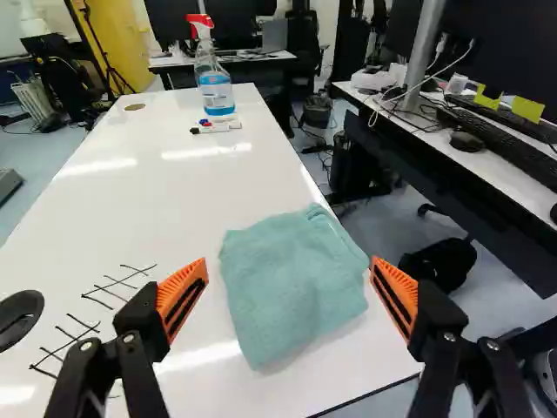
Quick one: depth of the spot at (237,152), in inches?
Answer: That's 22.1 in.
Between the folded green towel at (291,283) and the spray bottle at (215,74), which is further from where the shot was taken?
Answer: I think the spray bottle.
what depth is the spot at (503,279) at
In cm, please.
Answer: About 115.3 cm.
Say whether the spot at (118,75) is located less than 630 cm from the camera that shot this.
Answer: yes
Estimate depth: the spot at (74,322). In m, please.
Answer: 0.259 m from the camera.
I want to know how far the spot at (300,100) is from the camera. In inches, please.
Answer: About 121.1 in.
